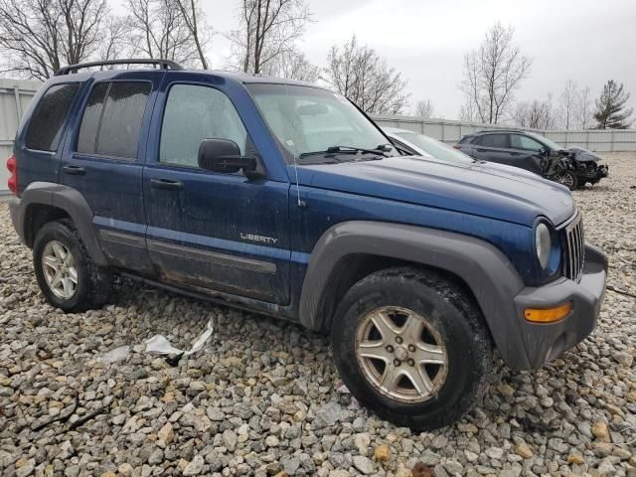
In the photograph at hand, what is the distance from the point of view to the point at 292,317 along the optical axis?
3.00 meters

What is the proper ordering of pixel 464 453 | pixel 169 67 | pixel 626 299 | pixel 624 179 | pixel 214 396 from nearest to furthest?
pixel 464 453
pixel 214 396
pixel 169 67
pixel 626 299
pixel 624 179

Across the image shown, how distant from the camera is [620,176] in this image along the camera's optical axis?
16.7 metres

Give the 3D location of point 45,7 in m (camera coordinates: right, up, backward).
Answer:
(-16.58, 14.05, -31.25)

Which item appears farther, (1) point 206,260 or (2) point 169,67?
(2) point 169,67

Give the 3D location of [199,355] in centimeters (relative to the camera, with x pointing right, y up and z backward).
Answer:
(-80, -79, -347)

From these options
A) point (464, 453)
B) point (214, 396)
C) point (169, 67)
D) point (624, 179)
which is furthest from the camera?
point (624, 179)

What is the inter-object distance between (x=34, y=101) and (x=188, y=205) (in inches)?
82.4

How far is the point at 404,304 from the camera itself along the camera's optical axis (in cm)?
251

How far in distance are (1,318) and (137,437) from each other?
7.05 feet

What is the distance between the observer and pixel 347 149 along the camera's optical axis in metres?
3.28

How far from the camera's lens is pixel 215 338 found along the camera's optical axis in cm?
368

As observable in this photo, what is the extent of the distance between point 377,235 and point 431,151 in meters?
4.54

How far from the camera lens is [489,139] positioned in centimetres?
1339

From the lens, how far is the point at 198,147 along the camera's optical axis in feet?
10.7

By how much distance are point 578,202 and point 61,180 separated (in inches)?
403

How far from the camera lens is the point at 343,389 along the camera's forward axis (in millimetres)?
3049

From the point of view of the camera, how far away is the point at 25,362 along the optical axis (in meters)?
3.38

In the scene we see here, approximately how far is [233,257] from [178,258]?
1.55ft

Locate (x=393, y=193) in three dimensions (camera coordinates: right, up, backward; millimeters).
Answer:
(380, 229, -2602)

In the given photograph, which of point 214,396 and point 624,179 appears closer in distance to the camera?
point 214,396

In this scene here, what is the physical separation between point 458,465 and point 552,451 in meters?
0.51

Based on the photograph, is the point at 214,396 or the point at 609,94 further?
the point at 609,94
